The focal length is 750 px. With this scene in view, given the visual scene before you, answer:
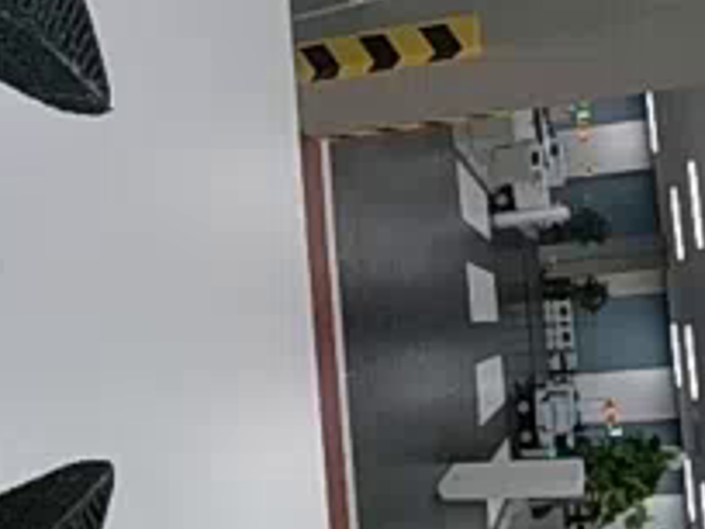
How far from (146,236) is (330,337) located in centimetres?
277.5

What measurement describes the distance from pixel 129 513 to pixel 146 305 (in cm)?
11.1

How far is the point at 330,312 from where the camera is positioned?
3.21m

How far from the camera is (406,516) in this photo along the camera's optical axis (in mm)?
4020

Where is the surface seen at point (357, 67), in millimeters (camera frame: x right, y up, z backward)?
(19, 606, -2334)

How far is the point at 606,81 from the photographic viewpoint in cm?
260.1

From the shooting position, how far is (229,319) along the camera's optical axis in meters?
0.51

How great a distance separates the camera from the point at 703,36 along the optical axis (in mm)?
2243

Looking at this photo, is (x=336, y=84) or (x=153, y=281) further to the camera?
(x=336, y=84)

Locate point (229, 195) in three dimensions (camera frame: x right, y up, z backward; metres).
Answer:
(-0.084, 0.048, -0.528)

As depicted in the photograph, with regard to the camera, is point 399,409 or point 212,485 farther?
point 399,409

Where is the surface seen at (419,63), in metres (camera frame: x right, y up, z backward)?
(0.208, 0.612, -2.302)

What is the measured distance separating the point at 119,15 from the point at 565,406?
908.8cm

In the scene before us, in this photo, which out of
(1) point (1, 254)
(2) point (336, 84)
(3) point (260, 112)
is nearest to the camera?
(1) point (1, 254)

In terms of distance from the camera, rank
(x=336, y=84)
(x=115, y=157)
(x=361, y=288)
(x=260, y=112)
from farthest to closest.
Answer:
(x=361, y=288), (x=336, y=84), (x=260, y=112), (x=115, y=157)

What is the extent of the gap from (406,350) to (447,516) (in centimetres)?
137.3

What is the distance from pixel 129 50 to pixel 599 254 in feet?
29.98

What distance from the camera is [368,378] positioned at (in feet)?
12.02

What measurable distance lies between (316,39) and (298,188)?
180.0cm

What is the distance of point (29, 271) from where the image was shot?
0.34 m

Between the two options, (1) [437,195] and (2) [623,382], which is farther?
(2) [623,382]

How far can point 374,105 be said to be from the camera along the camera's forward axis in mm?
2723

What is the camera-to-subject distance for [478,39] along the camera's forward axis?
220.5cm
